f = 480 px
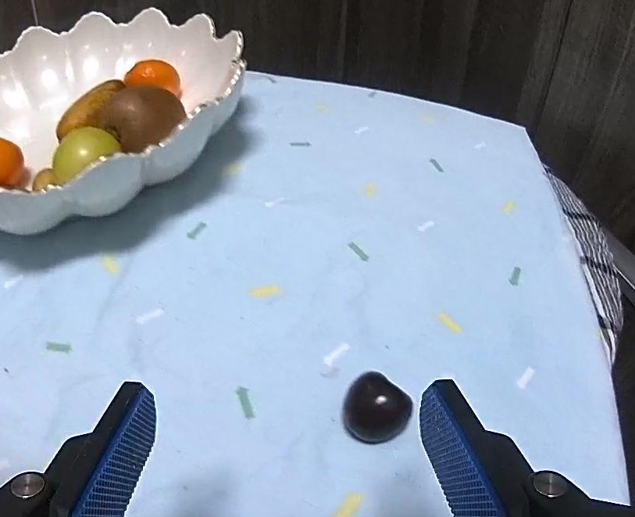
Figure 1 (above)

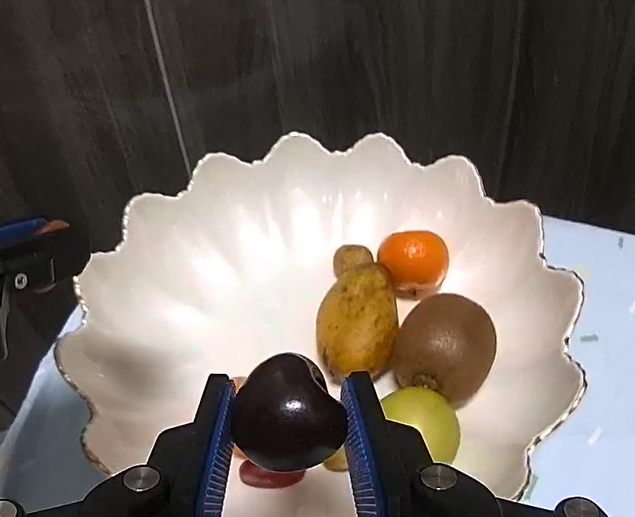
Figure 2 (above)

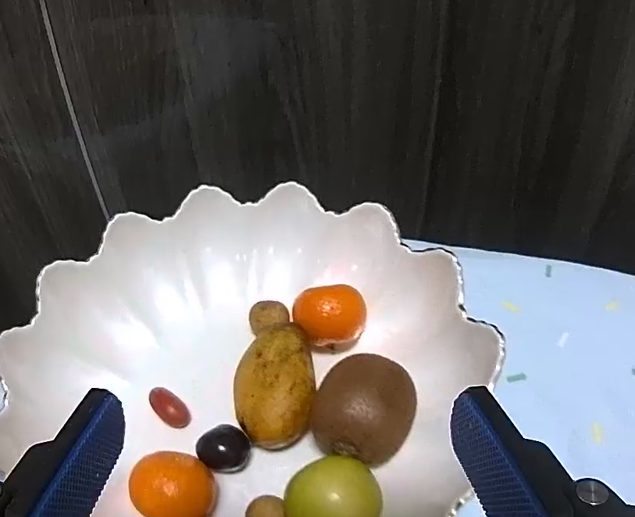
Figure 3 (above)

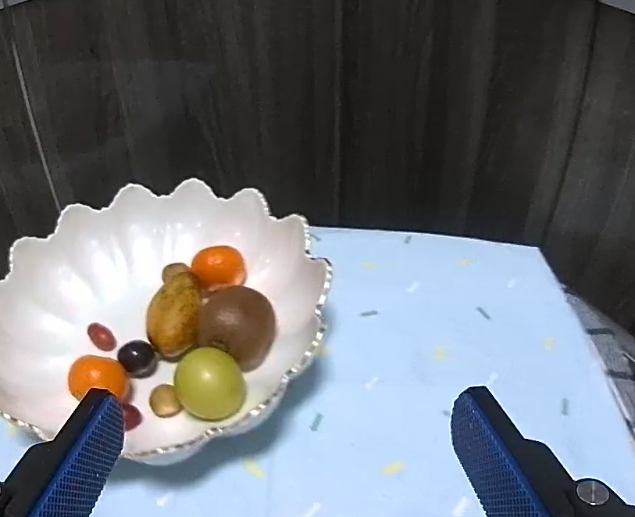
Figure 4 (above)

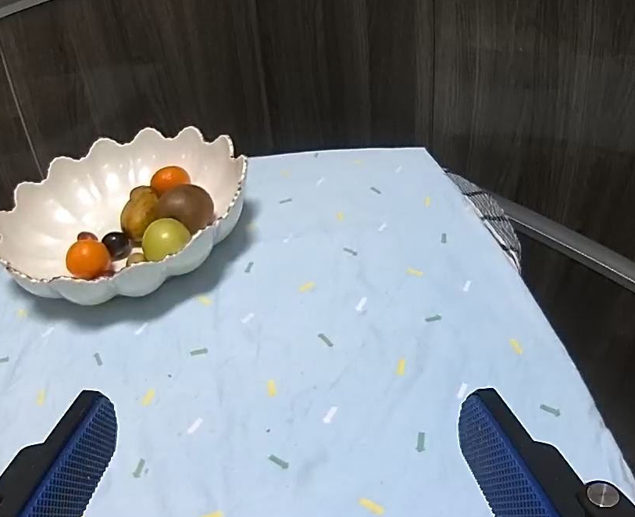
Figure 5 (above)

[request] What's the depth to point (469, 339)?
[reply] 364mm
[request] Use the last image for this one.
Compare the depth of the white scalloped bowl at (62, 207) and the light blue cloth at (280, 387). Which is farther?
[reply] The white scalloped bowl
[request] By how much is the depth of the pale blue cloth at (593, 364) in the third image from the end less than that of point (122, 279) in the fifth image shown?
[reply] 65mm
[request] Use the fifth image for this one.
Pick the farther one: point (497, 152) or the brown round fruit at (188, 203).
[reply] Point (497, 152)
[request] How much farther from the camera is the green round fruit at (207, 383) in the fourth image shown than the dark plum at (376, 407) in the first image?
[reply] 111mm
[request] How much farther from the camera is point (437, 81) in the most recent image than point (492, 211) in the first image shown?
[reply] 277mm
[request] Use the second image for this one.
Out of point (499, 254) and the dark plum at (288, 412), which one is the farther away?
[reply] Point (499, 254)
